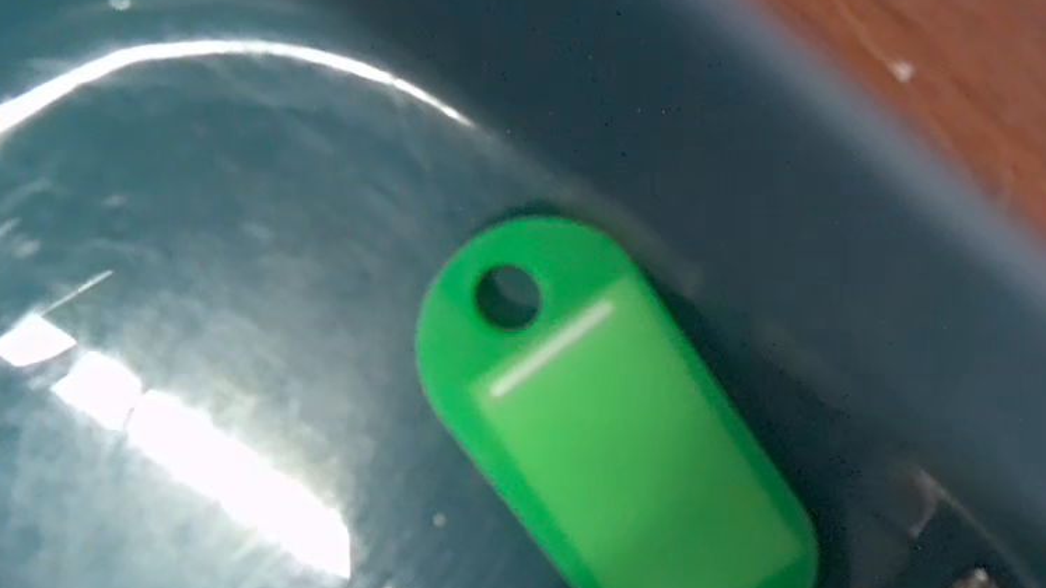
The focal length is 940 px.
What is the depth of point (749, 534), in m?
0.096
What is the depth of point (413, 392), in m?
0.094
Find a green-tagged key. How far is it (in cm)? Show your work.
Position in the image: (565, 378)
Endpoints: (521, 520), (714, 380)
Size in pixels = sqrt((714 - 521)^2 + (520 - 380)^2) = 238 px
Physical size ≈ 2.3 cm
Depth = focal length * physical size / size in pixels = 940 * 2.3 / 238 = 9.1 cm
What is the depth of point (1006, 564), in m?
0.104
